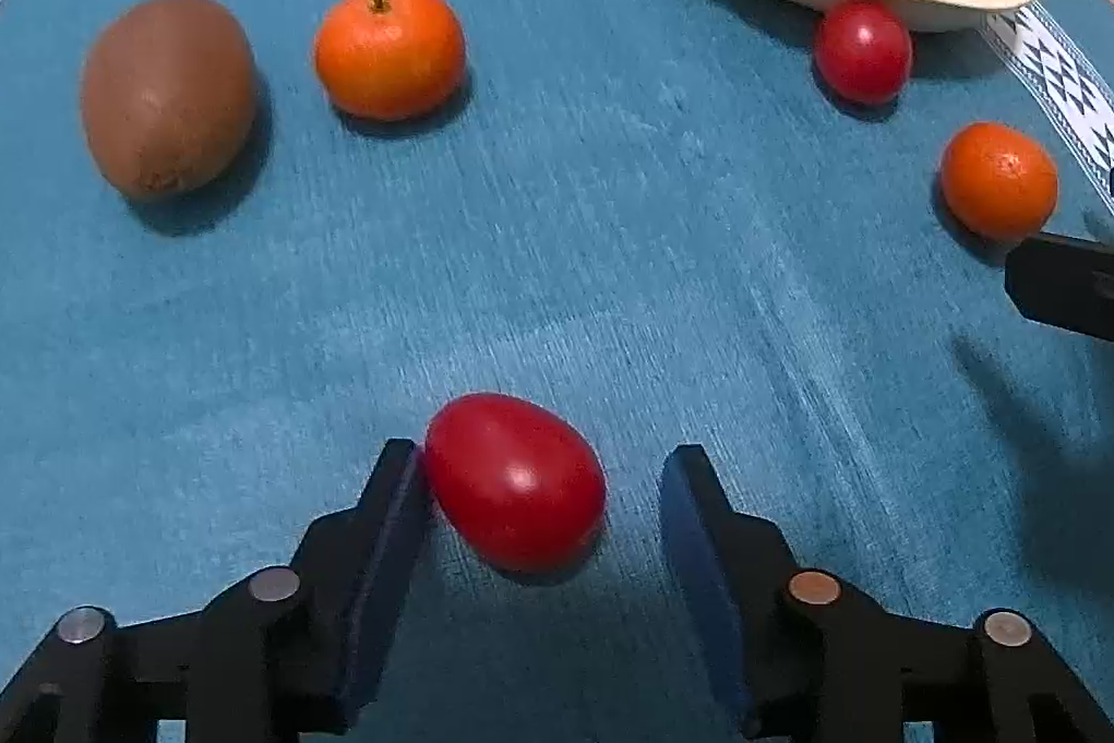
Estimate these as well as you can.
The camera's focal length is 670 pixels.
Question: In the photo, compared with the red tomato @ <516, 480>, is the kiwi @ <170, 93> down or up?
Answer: Up.

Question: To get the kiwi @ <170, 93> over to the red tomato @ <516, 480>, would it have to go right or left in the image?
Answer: Right.

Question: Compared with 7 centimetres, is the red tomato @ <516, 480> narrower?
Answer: Yep.

